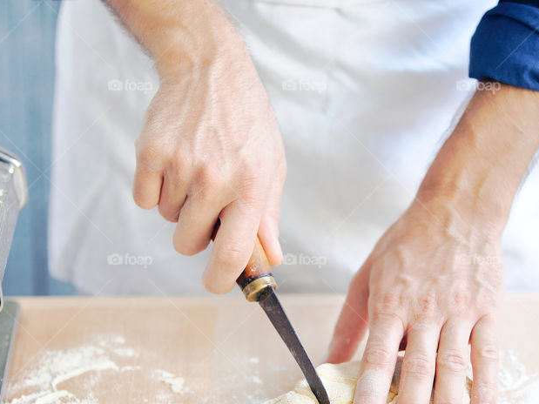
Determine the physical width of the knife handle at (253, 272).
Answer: Looks like 0.027 m.
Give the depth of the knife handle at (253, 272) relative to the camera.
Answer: Close to 0.750 m.
